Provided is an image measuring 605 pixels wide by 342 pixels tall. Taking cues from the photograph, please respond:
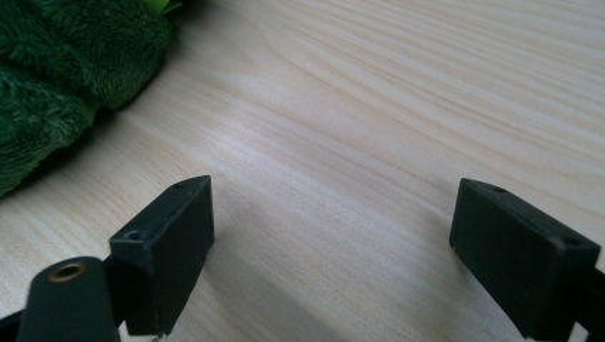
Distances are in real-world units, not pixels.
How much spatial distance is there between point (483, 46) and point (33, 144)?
18.9 centimetres

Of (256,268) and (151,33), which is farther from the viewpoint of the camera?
(151,33)

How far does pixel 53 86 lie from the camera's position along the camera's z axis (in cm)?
10.2

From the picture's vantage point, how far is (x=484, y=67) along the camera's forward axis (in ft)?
0.466

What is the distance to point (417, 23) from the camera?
158 millimetres

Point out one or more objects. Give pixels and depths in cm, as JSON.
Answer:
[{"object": "plush toy", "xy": [64, 64], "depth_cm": 10.2}]

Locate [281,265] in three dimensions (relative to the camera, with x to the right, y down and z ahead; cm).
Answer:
(-0.6, 3.0, 9.9)

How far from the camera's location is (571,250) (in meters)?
0.053

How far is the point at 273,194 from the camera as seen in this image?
111 millimetres

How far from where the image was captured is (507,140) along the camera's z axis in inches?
4.82

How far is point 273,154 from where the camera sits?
0.119 m

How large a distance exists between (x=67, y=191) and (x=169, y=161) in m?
0.037

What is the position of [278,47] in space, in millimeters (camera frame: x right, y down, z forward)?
(-11, -59, 149)

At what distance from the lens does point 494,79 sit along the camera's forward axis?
0.139 m

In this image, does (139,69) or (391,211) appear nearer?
(391,211)

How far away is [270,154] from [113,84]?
0.221 feet

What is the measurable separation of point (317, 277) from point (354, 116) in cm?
6.6
